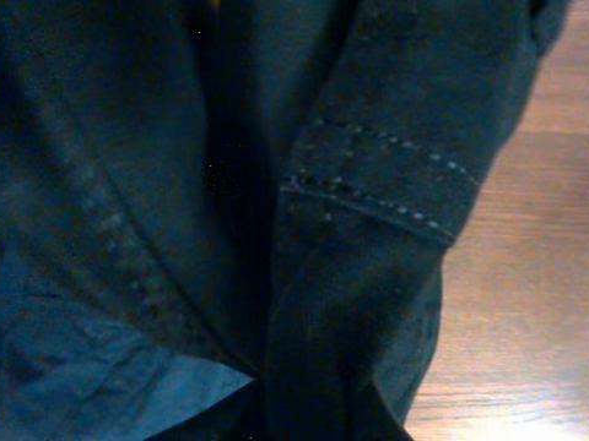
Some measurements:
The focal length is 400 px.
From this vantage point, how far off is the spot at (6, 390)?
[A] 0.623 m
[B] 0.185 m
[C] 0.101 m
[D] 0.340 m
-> [D] 0.340 m
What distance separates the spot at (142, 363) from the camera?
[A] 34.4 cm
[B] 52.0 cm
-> [A] 34.4 cm
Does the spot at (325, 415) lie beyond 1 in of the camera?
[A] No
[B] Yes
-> [B] Yes
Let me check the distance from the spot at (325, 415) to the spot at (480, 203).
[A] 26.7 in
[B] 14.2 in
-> [B] 14.2 in
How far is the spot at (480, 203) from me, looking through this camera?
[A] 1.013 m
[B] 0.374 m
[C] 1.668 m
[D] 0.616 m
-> [B] 0.374 m
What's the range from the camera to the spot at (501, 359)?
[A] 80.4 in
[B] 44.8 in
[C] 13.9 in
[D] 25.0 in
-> [C] 13.9 in
